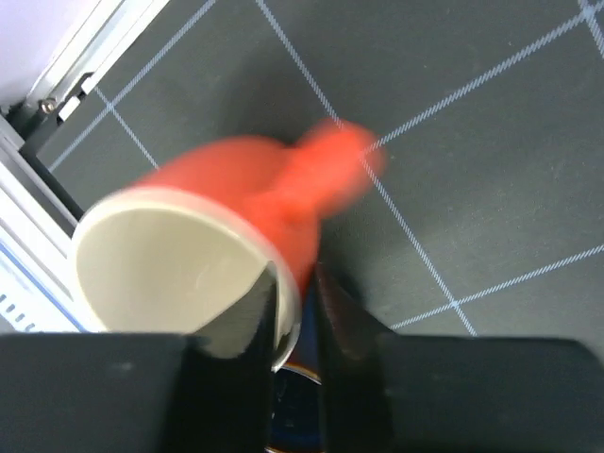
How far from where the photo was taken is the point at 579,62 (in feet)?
0.523

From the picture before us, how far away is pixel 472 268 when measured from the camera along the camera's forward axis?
0.680ft

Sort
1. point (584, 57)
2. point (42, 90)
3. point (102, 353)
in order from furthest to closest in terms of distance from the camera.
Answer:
point (42, 90)
point (584, 57)
point (102, 353)

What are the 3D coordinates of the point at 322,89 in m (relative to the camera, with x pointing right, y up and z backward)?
(0.010, 0.072, -0.190)

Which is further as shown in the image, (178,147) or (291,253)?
(178,147)

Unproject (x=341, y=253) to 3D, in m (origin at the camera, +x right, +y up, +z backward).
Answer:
(0.023, -0.015, -0.224)

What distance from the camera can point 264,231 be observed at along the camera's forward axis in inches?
4.62

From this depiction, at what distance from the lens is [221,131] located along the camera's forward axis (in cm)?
21.2

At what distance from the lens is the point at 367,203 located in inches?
8.17

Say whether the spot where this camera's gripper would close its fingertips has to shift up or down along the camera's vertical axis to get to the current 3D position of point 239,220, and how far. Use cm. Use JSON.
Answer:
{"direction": "up", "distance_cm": 2.1}

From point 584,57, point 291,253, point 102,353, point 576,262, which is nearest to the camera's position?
point 102,353

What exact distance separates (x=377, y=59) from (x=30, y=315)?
1.124 ft

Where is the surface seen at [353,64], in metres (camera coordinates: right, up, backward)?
(0.025, 0.081, -0.182)

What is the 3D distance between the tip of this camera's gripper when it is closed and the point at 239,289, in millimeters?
35

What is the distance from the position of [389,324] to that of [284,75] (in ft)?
0.527

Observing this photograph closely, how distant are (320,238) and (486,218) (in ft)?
0.301

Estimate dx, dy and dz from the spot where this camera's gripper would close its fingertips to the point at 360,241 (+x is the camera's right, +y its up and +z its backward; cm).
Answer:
(3.7, 1.1, -6.8)

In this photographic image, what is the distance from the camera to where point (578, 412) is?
0.030 metres

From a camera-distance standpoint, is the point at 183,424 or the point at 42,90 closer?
the point at 183,424

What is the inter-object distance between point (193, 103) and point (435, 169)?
138 mm

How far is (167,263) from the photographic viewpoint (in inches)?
6.40

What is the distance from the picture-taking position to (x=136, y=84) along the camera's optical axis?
21.3 centimetres

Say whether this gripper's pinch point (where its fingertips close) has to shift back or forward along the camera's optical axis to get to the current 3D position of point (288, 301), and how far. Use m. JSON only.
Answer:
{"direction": "back", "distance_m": 0.026}

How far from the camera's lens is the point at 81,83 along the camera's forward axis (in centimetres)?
23.3

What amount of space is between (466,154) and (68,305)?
314mm

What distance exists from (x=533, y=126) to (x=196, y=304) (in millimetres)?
177

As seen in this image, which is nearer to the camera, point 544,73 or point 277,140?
point 544,73
